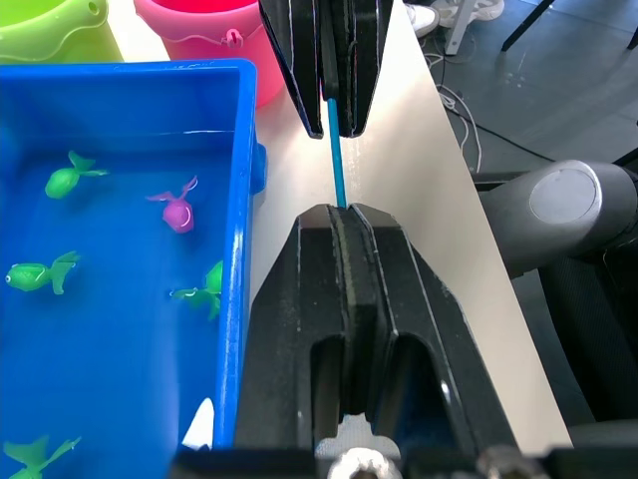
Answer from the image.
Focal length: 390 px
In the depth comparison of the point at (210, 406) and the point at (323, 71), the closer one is the point at (323, 71).
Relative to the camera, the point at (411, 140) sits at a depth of 31.2 cm.
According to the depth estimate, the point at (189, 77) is 22.9 cm from the camera.
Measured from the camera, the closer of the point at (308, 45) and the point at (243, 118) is the point at (308, 45).
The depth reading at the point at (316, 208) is 8.7 cm.
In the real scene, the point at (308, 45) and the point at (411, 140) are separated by 22.8 cm, point to point.
